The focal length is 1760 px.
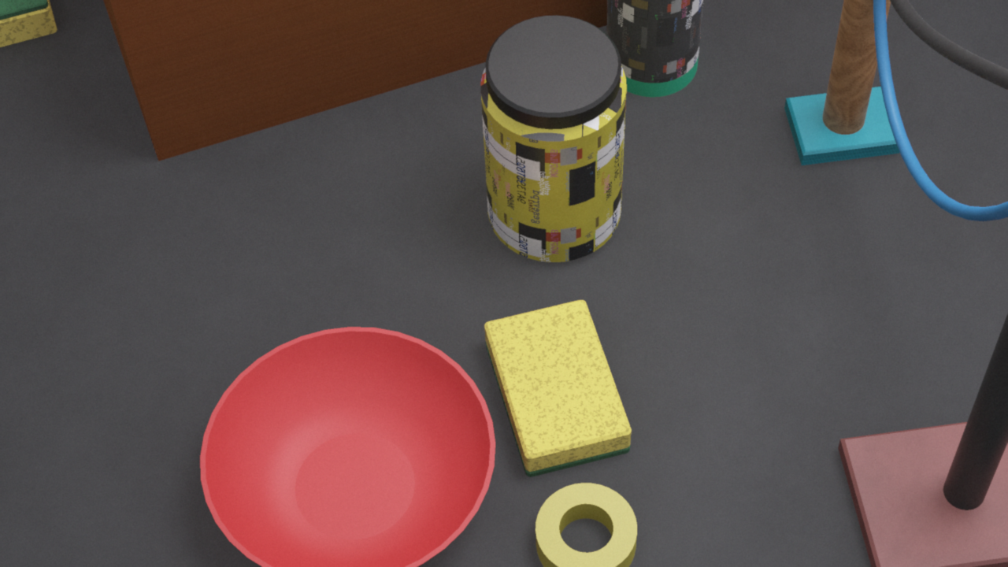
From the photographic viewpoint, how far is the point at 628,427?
1065mm

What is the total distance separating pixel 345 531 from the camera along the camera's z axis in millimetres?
1055

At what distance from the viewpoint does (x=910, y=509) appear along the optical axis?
1.04 meters

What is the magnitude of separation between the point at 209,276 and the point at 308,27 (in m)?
0.18

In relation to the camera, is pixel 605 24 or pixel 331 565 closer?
pixel 331 565

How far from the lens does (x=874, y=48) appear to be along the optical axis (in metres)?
1.14

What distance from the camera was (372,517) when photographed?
3.476 feet

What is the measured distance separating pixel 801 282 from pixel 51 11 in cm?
58.2

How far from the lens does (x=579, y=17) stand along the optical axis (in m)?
1.27

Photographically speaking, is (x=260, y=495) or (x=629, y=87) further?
(x=629, y=87)

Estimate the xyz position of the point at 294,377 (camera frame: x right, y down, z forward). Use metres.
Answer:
(-0.130, 0.058, 1.089)

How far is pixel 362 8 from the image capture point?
1182 mm

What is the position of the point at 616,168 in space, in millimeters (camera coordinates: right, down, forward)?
(71, -73, 1117)

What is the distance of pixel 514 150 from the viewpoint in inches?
42.39

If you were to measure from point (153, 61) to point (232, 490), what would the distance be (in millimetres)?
295

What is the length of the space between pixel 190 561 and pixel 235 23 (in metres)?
0.35

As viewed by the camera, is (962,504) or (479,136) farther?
(479,136)
